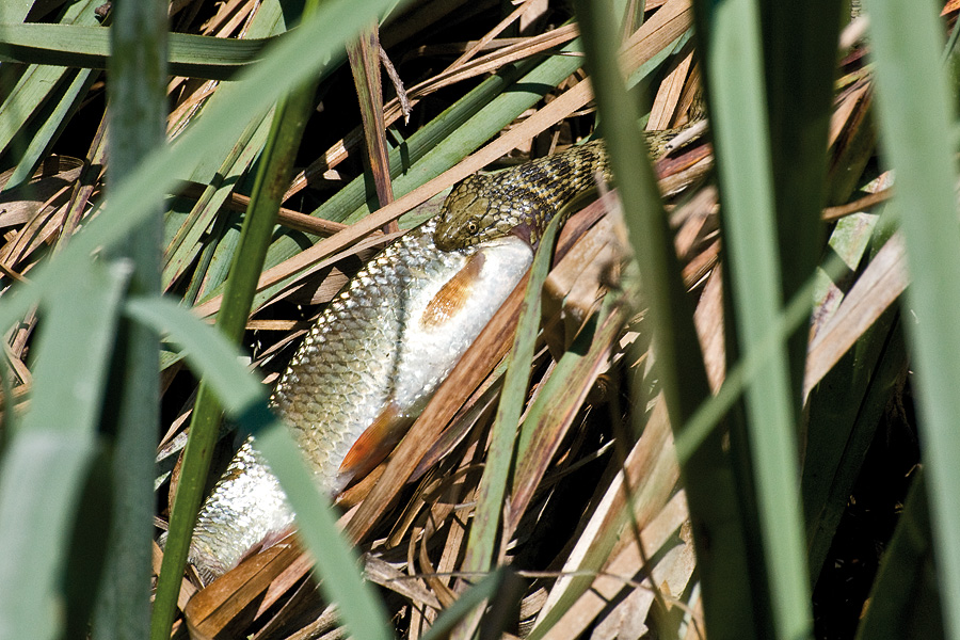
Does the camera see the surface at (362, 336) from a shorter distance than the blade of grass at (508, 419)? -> nope
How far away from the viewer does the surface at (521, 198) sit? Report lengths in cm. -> about 46.2 cm
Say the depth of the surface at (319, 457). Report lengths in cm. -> about 44.9 cm
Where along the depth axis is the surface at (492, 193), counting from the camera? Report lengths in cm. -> about 46.5 cm
